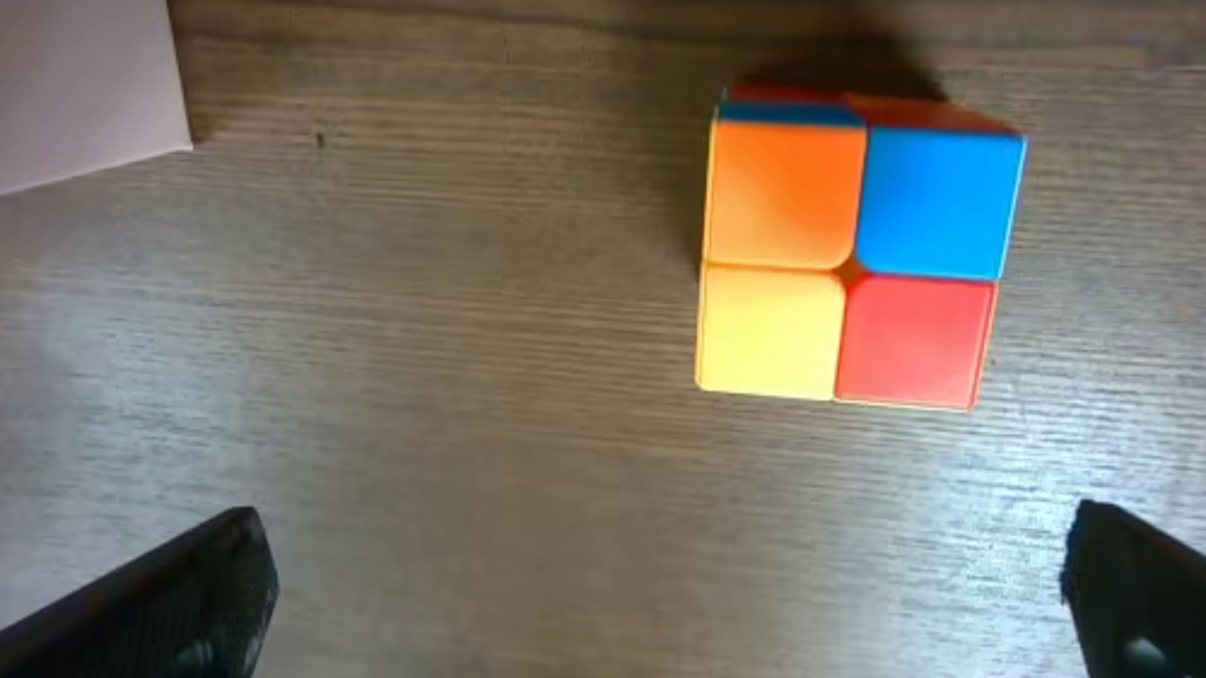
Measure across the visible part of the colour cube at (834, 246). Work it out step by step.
Physical span: about 5.0 cm
Opposite edges: (705, 235), (1005, 262)
Apparent span = sqrt((1005 - 705)^2 + (262 - 235)^2) = 301 px
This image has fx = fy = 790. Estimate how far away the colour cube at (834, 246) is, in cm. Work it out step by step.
Depth = focal length * physical span / apparent span = 790 * 5.0 / 301 = 13.1 cm
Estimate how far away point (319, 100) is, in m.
0.19
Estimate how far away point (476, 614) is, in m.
0.23
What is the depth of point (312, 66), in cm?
18.4
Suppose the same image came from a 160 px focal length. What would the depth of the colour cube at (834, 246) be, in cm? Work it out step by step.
Depth = focal length * physical span / apparent span = 160 * 5.0 / 301 = 2.7 cm
